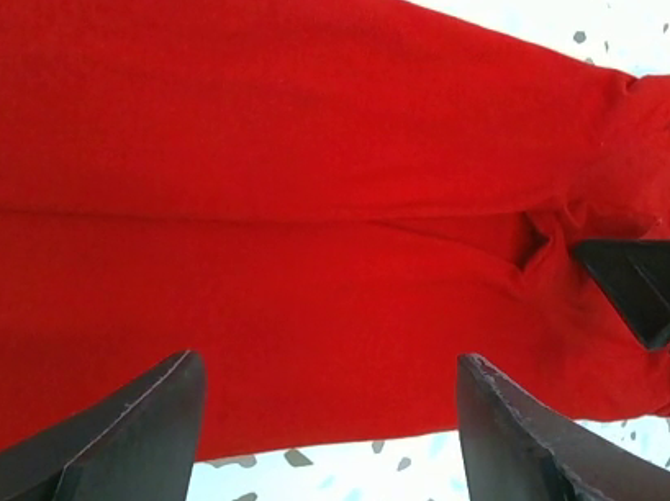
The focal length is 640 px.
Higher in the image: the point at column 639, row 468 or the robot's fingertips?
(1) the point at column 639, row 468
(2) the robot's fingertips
2

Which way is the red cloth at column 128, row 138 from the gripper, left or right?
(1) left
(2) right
1

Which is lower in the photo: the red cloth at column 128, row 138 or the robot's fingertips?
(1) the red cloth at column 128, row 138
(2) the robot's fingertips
2

